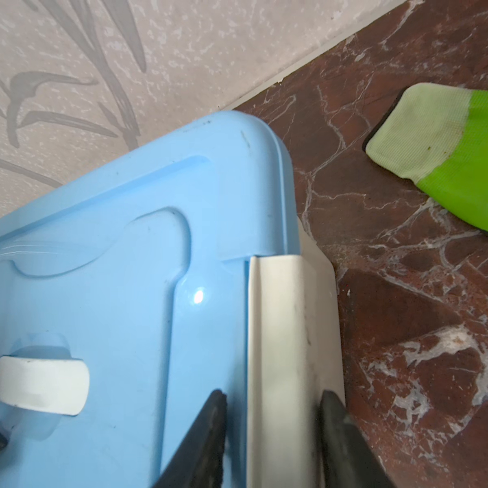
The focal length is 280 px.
Project the fingertip-to-white latch at pixel column 286, row 316 vector onto the approach axis: how long is it?
about 1.1 cm
Vertical offset of the white latch at pixel column 286, row 316 w.r.t. gripper axis, tool frame.
2.6 cm up
For the white latch at pixel column 286, row 316, what's the left/right correction for the gripper?
0.7 cm to the right
